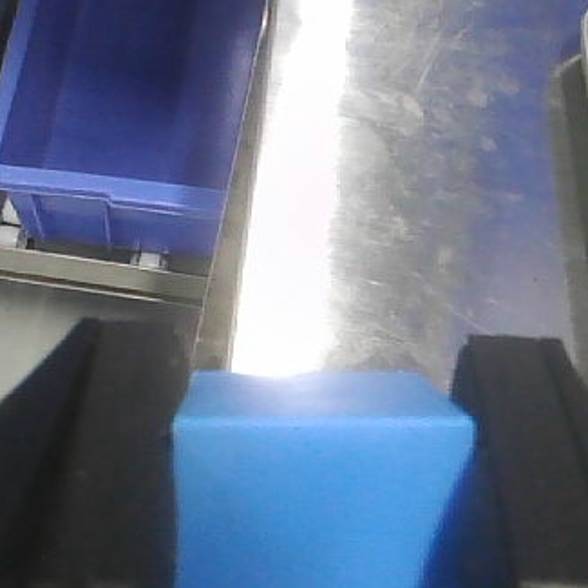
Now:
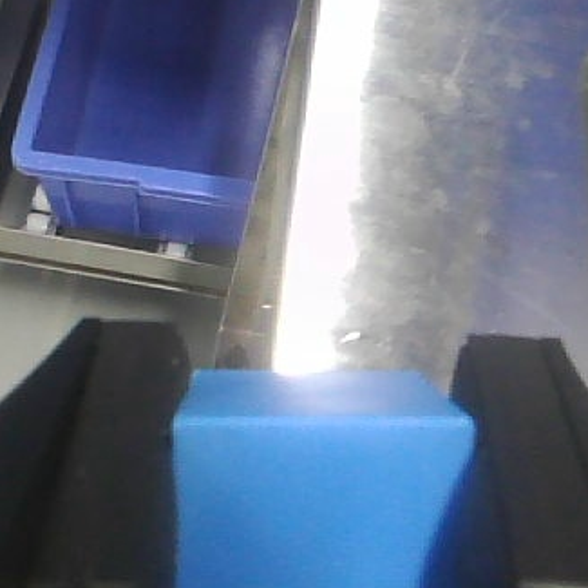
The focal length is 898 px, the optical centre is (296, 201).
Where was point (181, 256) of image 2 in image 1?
[155, 266]
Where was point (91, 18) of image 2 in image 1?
[58, 26]
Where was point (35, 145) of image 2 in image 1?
[0, 159]
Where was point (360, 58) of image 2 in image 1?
[317, 78]
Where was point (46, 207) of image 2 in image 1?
[15, 219]
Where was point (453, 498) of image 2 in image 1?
moved
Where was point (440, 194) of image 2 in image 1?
[401, 221]
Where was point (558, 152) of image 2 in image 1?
[523, 173]
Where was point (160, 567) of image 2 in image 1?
on the gripper
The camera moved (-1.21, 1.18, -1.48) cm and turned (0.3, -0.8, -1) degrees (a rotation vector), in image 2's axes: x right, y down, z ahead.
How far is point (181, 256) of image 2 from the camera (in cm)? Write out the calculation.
Same point in image 1: (155, 266)
Lens distortion: small
With the camera's turn undone = (155, 266) rotated by (-0.3, 0.8, 1) degrees = (167, 268)
Shift in x = 167 - 181 = -14 px
Pixels from centre = 167 - 296 = -129 px
Depth = (focal length × move right - pixels from centre × move ahead) / shift = (898 × (-1.21) - (-129) × (-1.48)) / (-14) = (-1086.58 - 190.92) / (-14) = -1277.5 / (-14) = 91.2 cm
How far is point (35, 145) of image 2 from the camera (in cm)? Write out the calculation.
Same point in image 1: (0, 159)
Lens distortion: small
With the camera's turn undone = (0, 159) rotated by (-0.3, 0.8, 1) degrees = (15, 159)
Shift in x = 15 - 35 = -20 px
Pixels from centre = 15 - 296 = -281 px
Depth = (focal length × move right - pixels from centre × move ahead) / shift = (898 × (-1.21) - (-281) × (-1.48)) / (-20) = (-1086.58 - 415.88) / (-20) = -1502.46 / (-20) = 75.1 cm
